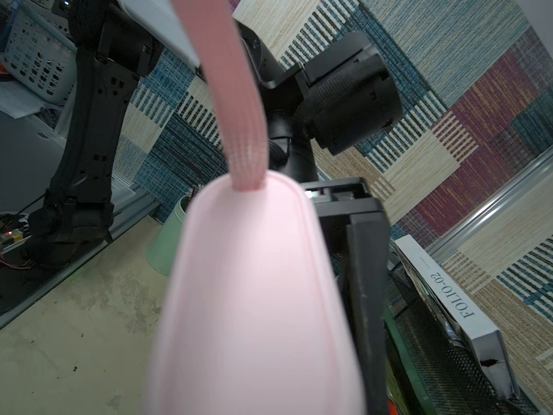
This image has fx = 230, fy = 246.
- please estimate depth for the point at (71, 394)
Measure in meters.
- about 0.318 meters
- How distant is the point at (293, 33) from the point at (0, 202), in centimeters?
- about 66.7 centimeters
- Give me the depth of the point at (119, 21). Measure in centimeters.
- about 27.7 centimeters
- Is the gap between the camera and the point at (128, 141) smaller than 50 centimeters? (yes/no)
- no
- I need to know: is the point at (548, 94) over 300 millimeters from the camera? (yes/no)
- yes
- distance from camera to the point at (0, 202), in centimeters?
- about 41.7 centimeters
